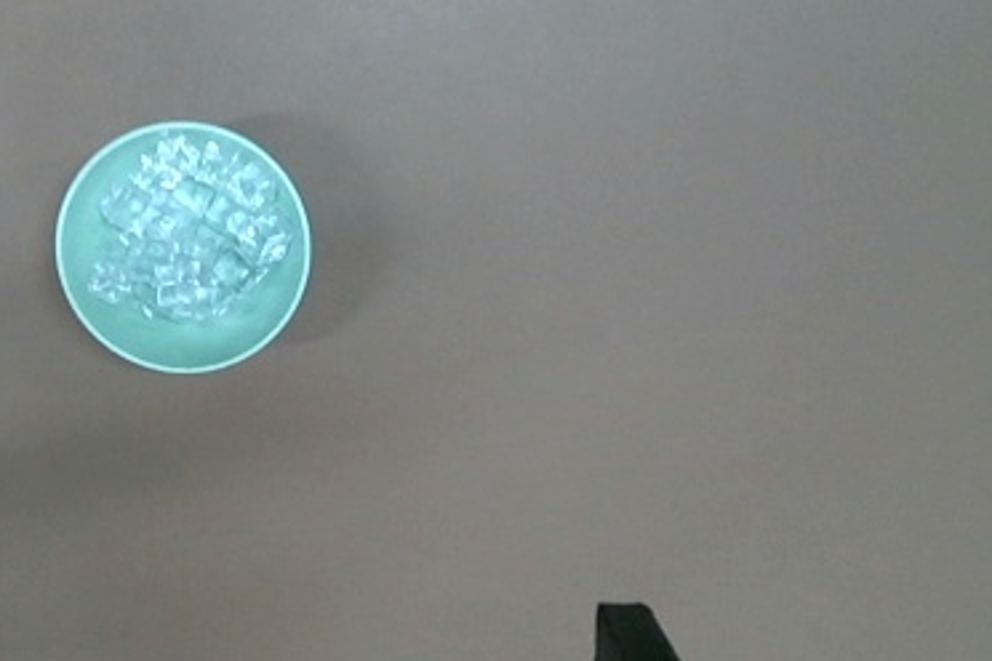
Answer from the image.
Prompt: Give me the in-plane correction for aiming the gripper at the ice.
Response: Left: 7.9 cm; up: 2.0 cm

Prompt: Work out how much the end effector should move sideways and vertically to point at the bowl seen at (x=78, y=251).
Response: Left: 13.7 cm; up: 1.3 cm

Prompt: How much does the wrist need to advance for the fingertips to be even with the ice?
Response: 41.2 cm

Prompt: Compute the depth of the bowl in camera coordinates.
Response: 55.5 cm

